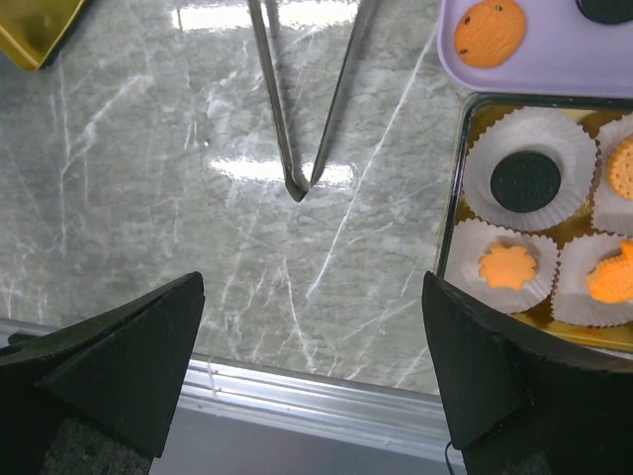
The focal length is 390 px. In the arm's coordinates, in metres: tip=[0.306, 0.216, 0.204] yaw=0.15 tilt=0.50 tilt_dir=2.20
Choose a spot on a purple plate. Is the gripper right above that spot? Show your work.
Purple plate: at (554, 75)
Going straight down, the gripper lands at: (377, 162)
Gap right in the picture ≈ 0.116 m
Gap up in the picture ≈ 0.067 m
Picture right, in the arm's axes = (cos(yaw), sin(yaw)) = (cos(0.15), sin(0.15)) = (0.989, 0.149)
Picture up, in the arm's axes = (-sin(yaw), cos(yaw)) = (-0.149, 0.989)
Move = gap right · picture right + gap up · picture up = 0.116 · (0.989, 0.149) + 0.067 · (-0.149, 0.989) = (0.105, 0.084) m
New position = tip + move = (0.306, 0.216) + (0.105, 0.084) = (0.411, 0.300) m
Distance to move = √(0.105² + 0.084²) = 0.134 m
Lined up (within 0.02 m)? 0.134 ≥ 0.02, so no
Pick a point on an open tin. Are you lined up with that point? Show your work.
Open tin: at (473, 107)
Going straight down, the gripper lands at: (377, 162)
Gap right in the picture ≈ 0.064 m
Gap up in the picture ≈ 0.050 m
Picture right, in the arm's axes = (cos(yaw), sin(yaw)) = (cos(0.15), sin(0.15)) = (0.989, 0.149)
Picture up, in the arm's axes = (-sin(yaw), cos(yaw)) = (-0.149, 0.989)
Move = gap right · picture right + gap up · picture up = 0.064 · (0.989, 0.149) + 0.050 · (-0.149, 0.989) = (0.056, 0.059) m
New position = tip + move = (0.306, 0.216) + (0.056, 0.059) = (0.362, 0.275) m
Distance to move = √(0.056² + 0.059²) = 0.081 m
Lined up (within 0.02 m)? 0.081 ≥ 0.02, so no
